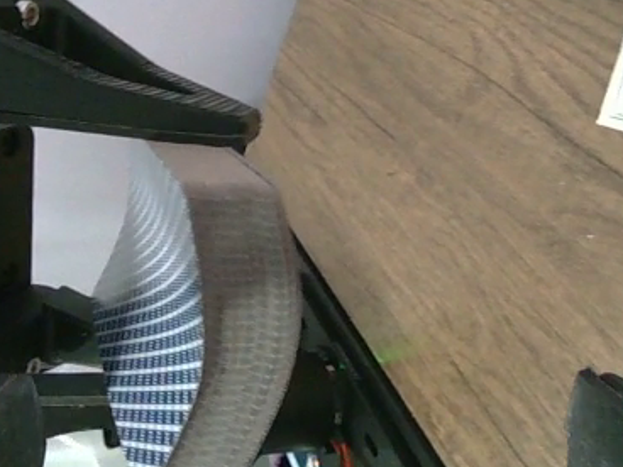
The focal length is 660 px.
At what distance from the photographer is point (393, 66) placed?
16.64 inches

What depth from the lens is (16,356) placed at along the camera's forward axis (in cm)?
17.4

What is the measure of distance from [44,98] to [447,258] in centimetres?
28.4

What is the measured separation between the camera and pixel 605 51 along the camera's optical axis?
29.1cm

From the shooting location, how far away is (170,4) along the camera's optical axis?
0.562m

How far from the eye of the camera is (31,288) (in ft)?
0.642

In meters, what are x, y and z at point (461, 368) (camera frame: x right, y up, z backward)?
(0.080, -0.071, -0.362)

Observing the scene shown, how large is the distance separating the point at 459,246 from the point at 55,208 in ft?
1.421

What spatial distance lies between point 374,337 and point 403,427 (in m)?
0.058

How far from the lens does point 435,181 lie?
385 millimetres

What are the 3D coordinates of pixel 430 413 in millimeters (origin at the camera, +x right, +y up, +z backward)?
(66, -100, -381)

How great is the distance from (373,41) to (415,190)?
116 millimetres

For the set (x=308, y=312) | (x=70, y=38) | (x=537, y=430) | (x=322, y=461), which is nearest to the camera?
(x=70, y=38)

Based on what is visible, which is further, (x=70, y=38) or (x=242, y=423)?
(x=70, y=38)

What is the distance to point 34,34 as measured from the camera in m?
0.153

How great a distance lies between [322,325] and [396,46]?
0.648 feet

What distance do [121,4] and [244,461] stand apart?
0.506m

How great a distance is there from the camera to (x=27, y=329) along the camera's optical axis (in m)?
0.179

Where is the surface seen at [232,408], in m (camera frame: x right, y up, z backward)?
(-0.014, -0.031, -0.119)

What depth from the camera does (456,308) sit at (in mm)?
366

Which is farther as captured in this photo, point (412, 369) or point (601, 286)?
point (412, 369)

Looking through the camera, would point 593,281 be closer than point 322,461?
Yes

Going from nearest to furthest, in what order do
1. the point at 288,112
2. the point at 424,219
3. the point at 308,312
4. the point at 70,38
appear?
the point at 70,38, the point at 424,219, the point at 308,312, the point at 288,112
